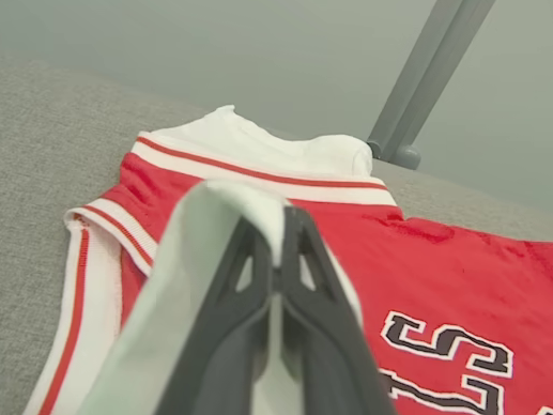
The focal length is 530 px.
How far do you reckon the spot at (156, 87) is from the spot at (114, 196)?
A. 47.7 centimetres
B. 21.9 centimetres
A.
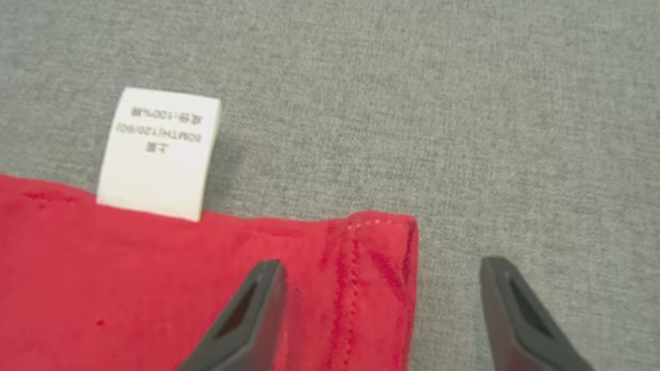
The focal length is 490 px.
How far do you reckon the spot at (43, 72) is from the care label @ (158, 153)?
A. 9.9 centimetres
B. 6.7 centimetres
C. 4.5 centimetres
B.
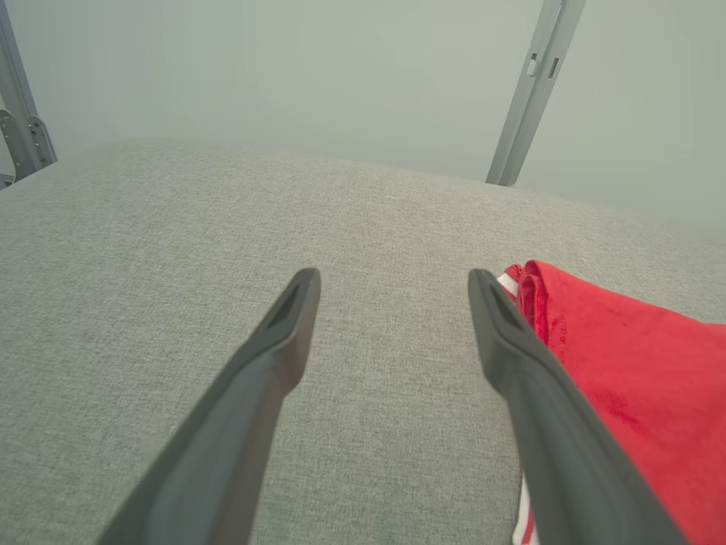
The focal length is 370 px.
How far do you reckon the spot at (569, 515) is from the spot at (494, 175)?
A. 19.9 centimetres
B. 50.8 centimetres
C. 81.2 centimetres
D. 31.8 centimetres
C.
